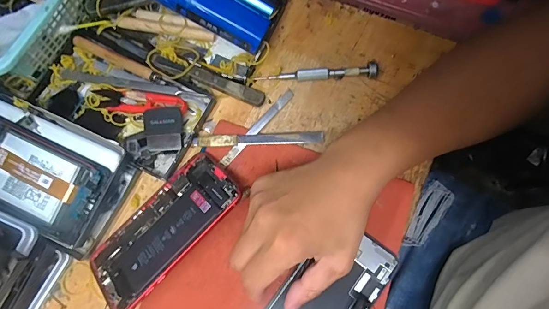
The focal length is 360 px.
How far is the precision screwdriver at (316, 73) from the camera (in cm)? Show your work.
Edge pixels: (253, 78), (378, 73)
Actual span across the line of sight ≈ 12.9 cm
Span in pixels = √((378 − 253)² + (78 − 73)²) = 125 px
Depth = focal length × actual span / span in pixels = 360 × 12.9 / 125 = 37.2 cm
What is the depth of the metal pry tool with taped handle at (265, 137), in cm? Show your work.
Edge pixels: (192, 141), (324, 137)
Actual span across the line of sight ≈ 13.1 cm
Span in pixels = √((324 − 192)² + (141 − 137)²) = 132 px
Depth = focal length × actual span / span in pixels = 360 × 13.1 / 132 = 35.7 cm
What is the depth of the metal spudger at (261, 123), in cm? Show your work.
Edge pixels: (292, 91), (222, 164)
Actual span across the line of sight ≈ 10.3 cm
Span in pixels = √((292 − 222)² + (164 − 91)²) = 101 px
Depth = focal length × actual span / span in pixels = 360 × 10.3 / 101 = 36.7 cm
